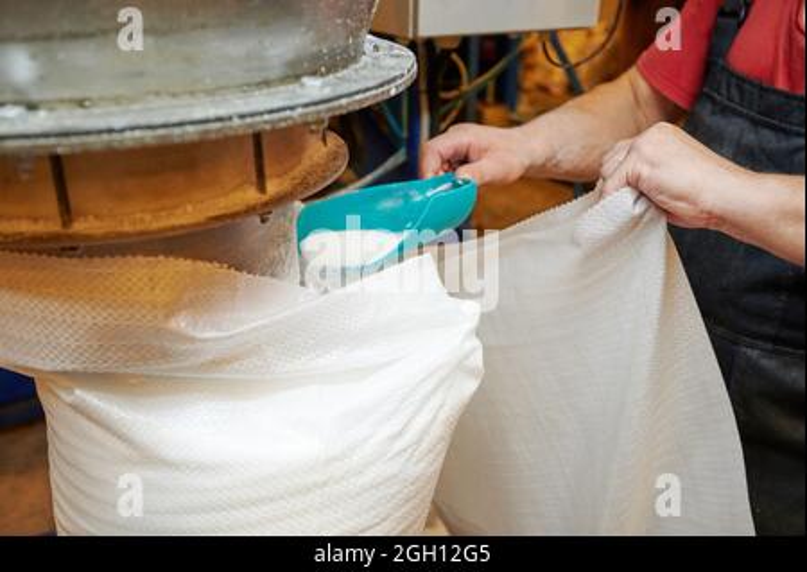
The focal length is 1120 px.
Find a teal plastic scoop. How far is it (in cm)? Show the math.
Position in the image: (395, 212)
Opposite edges: (298, 223), (476, 201)
Span in the image = √((476 - 298)² + (223 - 201)²) = 179 px
Real span ≈ 17.0 cm
Depth = focal length · real span / span in the image = 1120 · 17.0 / 179 = 106.4 cm
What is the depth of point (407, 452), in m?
0.97
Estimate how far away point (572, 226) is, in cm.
112.8
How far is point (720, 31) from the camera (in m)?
1.20
